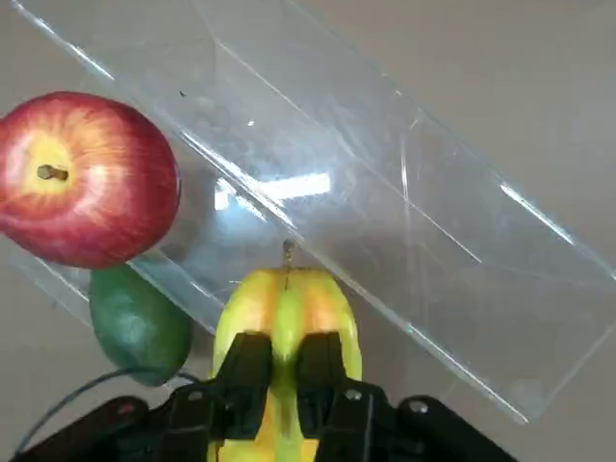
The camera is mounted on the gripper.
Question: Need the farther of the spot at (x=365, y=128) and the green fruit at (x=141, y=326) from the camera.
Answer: spot at (x=365, y=128)

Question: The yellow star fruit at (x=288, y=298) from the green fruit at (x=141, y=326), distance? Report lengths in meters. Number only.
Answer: 0.127

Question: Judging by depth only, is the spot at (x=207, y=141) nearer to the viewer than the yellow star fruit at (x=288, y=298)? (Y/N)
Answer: N.

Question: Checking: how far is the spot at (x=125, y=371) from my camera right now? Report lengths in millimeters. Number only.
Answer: 233

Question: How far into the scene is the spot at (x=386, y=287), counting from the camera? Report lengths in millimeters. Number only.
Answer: 309

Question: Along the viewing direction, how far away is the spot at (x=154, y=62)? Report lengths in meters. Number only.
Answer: 0.300

